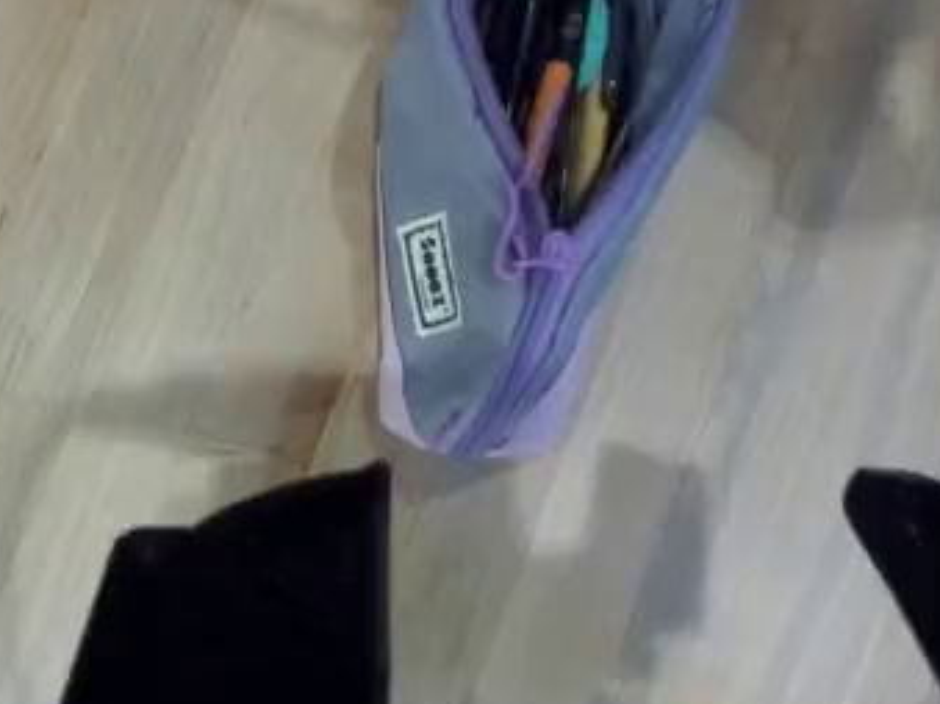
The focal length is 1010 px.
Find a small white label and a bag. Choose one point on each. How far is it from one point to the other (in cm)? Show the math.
Small white label: pixel (436, 300), depth ~ 34.5 cm
Bag: pixel (492, 278), depth ~ 32.6 cm
Difference in the image plane ~ 1.8 cm
Depth difference = 34.5 - 32.6 = 1.9 cm
Distance = sqrt(difference in the image plane**2 + depth difference**2) = sqrt(1.8**2 + 1.9**2) = 2.6 cm
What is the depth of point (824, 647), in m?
0.399
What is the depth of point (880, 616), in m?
0.401
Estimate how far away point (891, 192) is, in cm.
41.1
